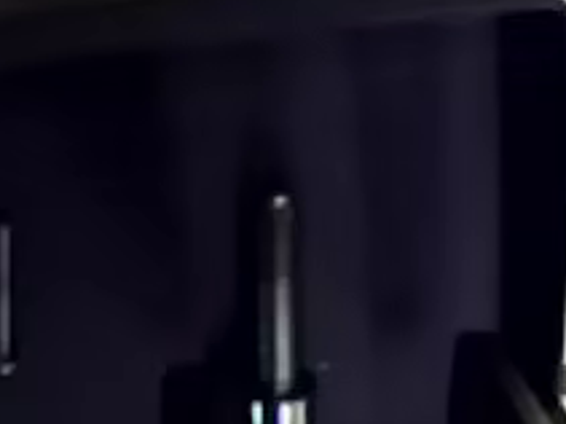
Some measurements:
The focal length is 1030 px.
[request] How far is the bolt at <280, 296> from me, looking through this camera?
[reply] Roughly 0.191 m.
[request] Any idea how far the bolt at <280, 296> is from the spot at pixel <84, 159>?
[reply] Roughly 0.044 m.
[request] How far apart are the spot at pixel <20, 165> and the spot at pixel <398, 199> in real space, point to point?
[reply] Roughly 0.070 m.
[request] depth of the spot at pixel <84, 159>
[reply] Roughly 0.184 m.
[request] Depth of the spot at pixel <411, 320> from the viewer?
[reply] Roughly 0.206 m.
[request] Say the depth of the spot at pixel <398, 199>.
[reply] Roughly 0.194 m.
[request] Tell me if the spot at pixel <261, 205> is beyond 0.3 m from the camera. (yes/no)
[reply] No.
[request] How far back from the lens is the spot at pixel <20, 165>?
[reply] Roughly 0.183 m.
